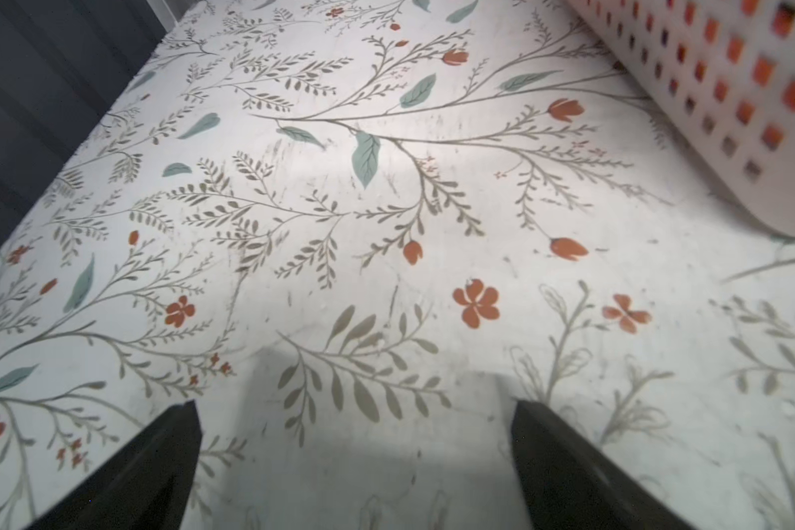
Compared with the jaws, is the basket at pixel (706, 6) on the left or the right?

Right

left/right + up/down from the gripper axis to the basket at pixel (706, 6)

Right: 104 millimeters, up: 99 millimeters

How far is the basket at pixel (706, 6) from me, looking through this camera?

98 millimeters

